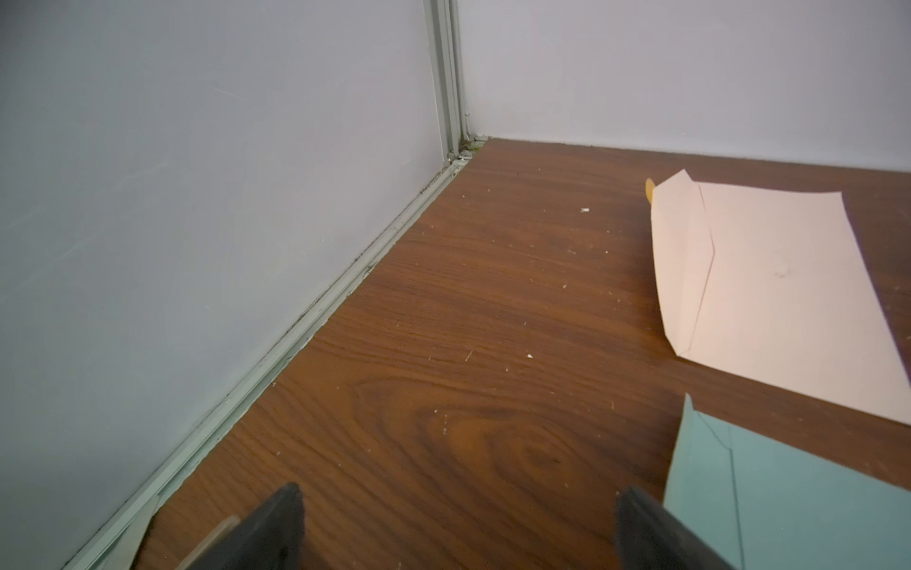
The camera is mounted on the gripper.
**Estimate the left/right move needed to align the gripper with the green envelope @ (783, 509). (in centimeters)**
right by 15.5

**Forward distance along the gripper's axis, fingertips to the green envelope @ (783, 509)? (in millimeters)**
32

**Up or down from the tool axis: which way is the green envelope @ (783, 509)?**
down

